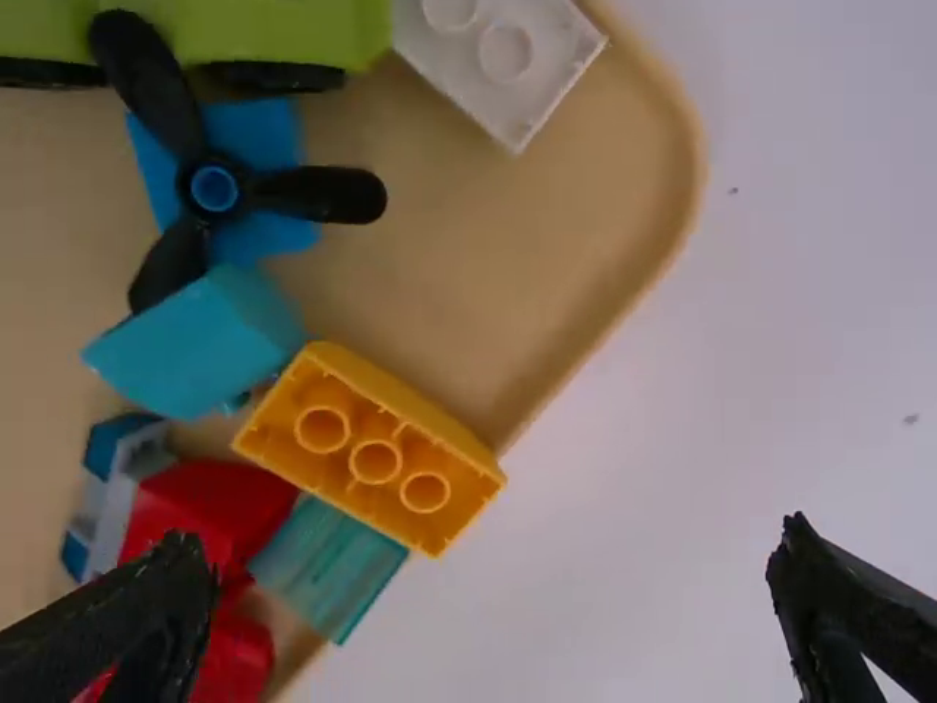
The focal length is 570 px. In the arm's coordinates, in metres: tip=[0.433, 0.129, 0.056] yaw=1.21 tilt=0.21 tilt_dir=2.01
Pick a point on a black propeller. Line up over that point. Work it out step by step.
Black propeller: pixel (315, 195)
Spot straight below the gripper: (447, 408)
Gap right in the image ≈ -0.028 m
Gap up in the image ≈ 0.058 m
Image right, in the arm's axes = (cos(yaw), sin(yaw)) = (cos(1.21), sin(1.21)) = (0.353, 0.936)
Image up, in the arm's axes = (-sin(yaw), cos(yaw)) = (-0.936, 0.353)
Move = gap right × image right + gap up × image up = -0.028 × (0.353, 0.936) + 0.058 × (-0.936, 0.353) = (-0.064, -0.006) m
Goal = tip + move = (0.433, 0.129) + (-0.064, -0.006) = (0.369, 0.123) m
Distance to move = √((-0.064)² + (-0.006)²) = 0.064 m
Lined up to begin with (within 0.02 m)? 0.064 ≥ 0.02, so no
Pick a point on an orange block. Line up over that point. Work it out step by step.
Orange block: pixel (374, 447)
Spot straight below the gripper: (447, 408)
Gap right in the image ≈ -0.021 m
Gap up in the image ≈ -0.008 m
Image right, in the arm's axes = (cos(yaw), sin(yaw)) = (cos(1.21), sin(1.21)) = (0.353, 0.936)
Image up, in the arm's axes = (-sin(yaw), cos(yaw)) = (-0.936, 0.353)
Move = gap right × image right + gap up × image up = -0.021 × (0.353, 0.936) + (-0.008) × (-0.936, 0.353) = (0.000, -0.022) m
Goal = tip + move = (0.433, 0.129) + (0.000, -0.022) = (0.433, 0.107) m
Distance to move = √(0.000² + (-0.022)²) = 0.022 m
Lined up to begin with (within 0.02 m)? 0.022 ≥ 0.02, so no
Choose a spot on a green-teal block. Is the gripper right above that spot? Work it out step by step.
Green-teal block: pixel (330, 566)
Spot straight below the gripper: (447, 408)
Gap right in the image ≈ -0.034 m
Gap up in the image ≈ -0.041 m
Image right, in the arm's axes = (cos(yaw), sin(yaw)) = (cos(1.21), sin(1.21)) = (0.353, 0.936)
Image up, in the arm's axes = (-sin(yaw), cos(yaw)) = (-0.936, 0.353)
Move = gap right × image right + gap up × image up = -0.034 × (0.353, 0.936) + (-0.041) × (-0.936, 0.353) = (0.026, -0.046) m
Goal = tip + move = (0.433, 0.129) + (0.026, -0.046) = (0.459, 0.083) m
Distance to move = √(0.026² + (-0.046)²) = 0.053 m
Lined up (within 0.02 m)? 0.053 ≥ 0.02, so no
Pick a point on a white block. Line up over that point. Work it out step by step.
White block: pixel (505, 66)
Spot straight below the gripper: (447, 408)
Gap right in the image ≈ 0.015 m
Gap up in the image ≈ 0.085 m
Image right, in the arm's axes = (cos(yaw), sin(yaw)) = (cos(1.21), sin(1.21)) = (0.353, 0.936)
Image up, in the arm's axes = (-sin(yaw), cos(yaw)) = (-0.936, 0.353)
Move = gap right × image right + gap up × image up = 0.015 × (0.353, 0.936) + 0.085 × (-0.936, 0.353) = (-0.074, 0.044) m
Goal = tip + move = (0.433, 0.129) + (-0.074, 0.044) = (0.359, 0.173) m
Distance to move = √((-0.074)² + 0.044²) = 0.086 m
Lined up to begin with (within 0.02 m)? 0.086 ≥ 0.02, so no
